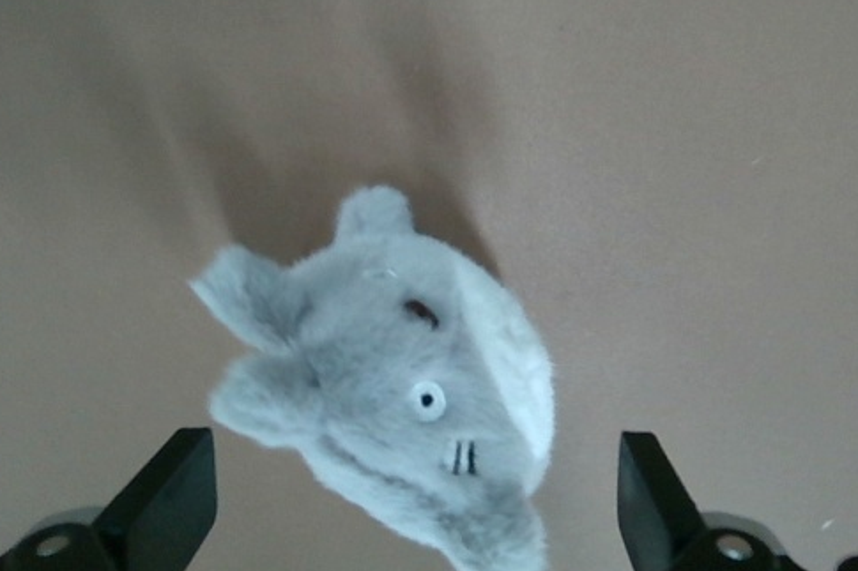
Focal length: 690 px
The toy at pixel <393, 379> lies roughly 1 inch from the fingertips.
